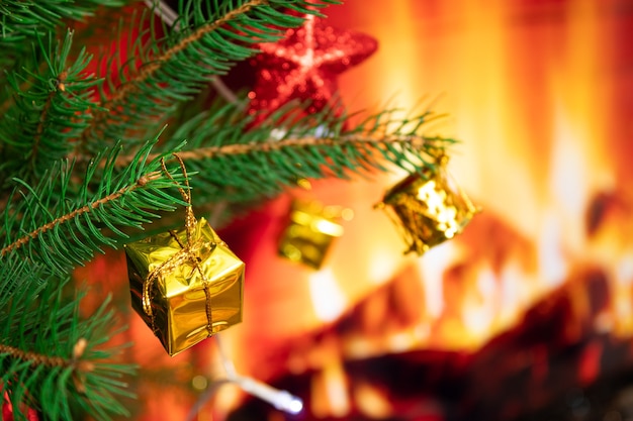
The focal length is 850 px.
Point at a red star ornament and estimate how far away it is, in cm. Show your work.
Position in the image: (305, 66)
Opposite edges: (250, 98), (363, 33)
Size in the image = √((363 - 250)² + (98 - 33)²) = 130 px
Real size ≈ 3.9 cm
Distance = focal length · real size / size in the image = 850 · 3.9 / 130 = 25.5 cm
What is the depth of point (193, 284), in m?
0.197
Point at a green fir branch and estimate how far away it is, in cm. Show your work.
Position in the image: (295, 148)
Opposite edges: (116, 161), (450, 139)
Size in the image = √((450 - 116)² + (161 - 139)²) = 335 px
Real size ≈ 9.3 cm
Distance = focal length · real size / size in the image = 850 · 9.3 / 335 = 23.6 cm
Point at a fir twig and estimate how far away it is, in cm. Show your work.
Position in the image: (292, 144)
Opposite edges: (116, 160), (444, 138)
Size in the image = √((444 - 116)² + (160 - 138)²) = 329 px
Real size ≈ 9.0 cm
Distance = focal length · real size / size in the image = 850 · 9.0 / 329 = 23.3 cm
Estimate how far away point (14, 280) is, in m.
0.193
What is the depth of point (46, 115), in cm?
20.2
